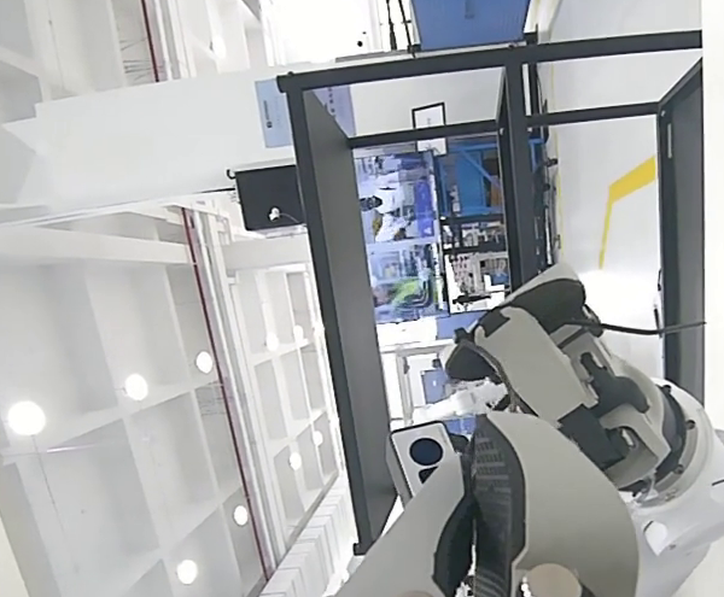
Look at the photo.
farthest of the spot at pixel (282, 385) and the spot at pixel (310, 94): spot at pixel (282, 385)
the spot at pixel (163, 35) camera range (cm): 460
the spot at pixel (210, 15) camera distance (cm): 511
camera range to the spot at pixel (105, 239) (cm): 426
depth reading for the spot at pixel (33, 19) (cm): 390
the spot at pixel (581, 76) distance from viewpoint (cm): 334
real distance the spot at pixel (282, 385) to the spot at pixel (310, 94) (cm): 469
